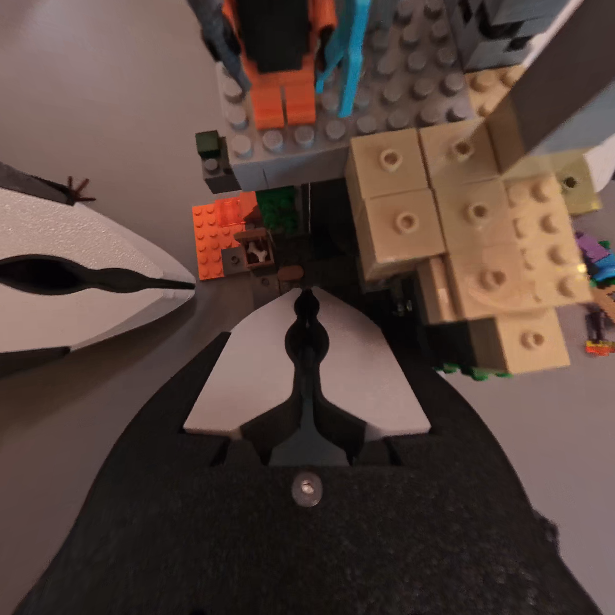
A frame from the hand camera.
| range to point (146, 424) (m) | 0.065 |
| point (402, 404) distance from viewpoint (m) | 0.070 |
| 3D distance between point (614, 189) and point (402, 404) (m) | 0.219 |
| point (384, 0) camera range (m) | 0.064 |
